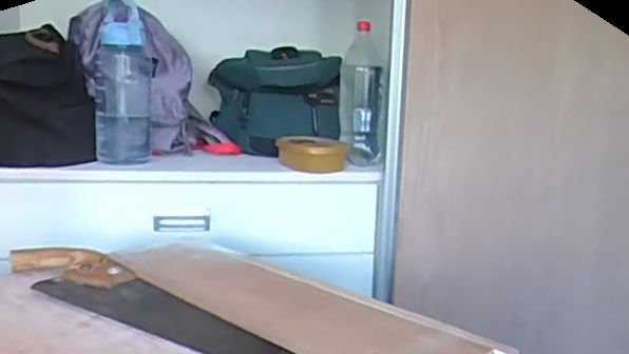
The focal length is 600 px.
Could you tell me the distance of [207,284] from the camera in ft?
2.645

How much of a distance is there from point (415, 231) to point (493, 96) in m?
0.296

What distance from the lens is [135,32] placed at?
3.674 ft

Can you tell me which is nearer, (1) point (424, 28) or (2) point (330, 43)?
(1) point (424, 28)

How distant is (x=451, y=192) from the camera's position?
114.8cm

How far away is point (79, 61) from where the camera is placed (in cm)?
128.5

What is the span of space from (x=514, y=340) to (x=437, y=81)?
0.615 metres

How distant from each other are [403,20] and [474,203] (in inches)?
14.96

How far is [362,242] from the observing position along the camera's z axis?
1.227m

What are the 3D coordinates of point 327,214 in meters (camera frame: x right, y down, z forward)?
(0.027, 0.076, 1.222)

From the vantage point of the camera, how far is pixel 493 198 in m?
1.198

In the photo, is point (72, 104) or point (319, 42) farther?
point (319, 42)

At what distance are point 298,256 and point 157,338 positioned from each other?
63.8cm

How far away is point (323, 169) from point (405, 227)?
7.96 inches

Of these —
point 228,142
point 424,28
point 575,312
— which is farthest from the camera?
point 228,142

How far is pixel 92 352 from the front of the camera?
0.607 meters

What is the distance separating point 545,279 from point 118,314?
87.3 centimetres

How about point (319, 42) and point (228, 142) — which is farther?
point (319, 42)

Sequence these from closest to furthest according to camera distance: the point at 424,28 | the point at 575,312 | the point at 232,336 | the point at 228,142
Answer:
the point at 232,336 → the point at 424,28 → the point at 575,312 → the point at 228,142

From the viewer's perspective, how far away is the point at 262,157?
1324 mm

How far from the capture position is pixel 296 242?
1.262m

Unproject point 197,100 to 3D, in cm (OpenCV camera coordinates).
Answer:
(-30.8, -20.2, 158.1)

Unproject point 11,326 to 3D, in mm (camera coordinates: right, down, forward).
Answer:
(-326, 160, 644)
